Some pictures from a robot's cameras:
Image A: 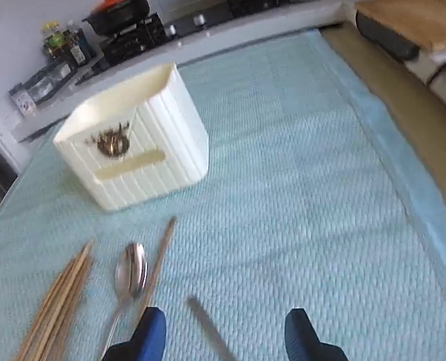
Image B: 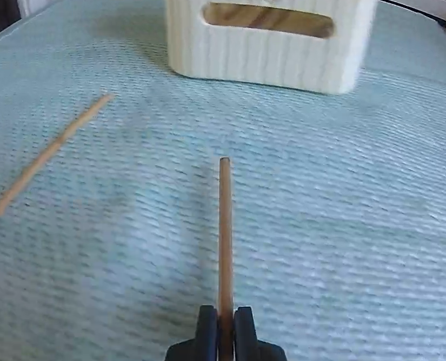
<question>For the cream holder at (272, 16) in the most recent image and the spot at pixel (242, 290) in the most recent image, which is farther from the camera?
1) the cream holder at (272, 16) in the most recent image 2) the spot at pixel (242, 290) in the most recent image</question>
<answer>1</answer>
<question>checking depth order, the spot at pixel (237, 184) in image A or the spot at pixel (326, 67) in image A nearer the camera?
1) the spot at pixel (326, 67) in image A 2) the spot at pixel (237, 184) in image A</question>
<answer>2</answer>
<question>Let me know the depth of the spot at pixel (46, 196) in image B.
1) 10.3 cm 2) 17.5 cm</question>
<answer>2</answer>
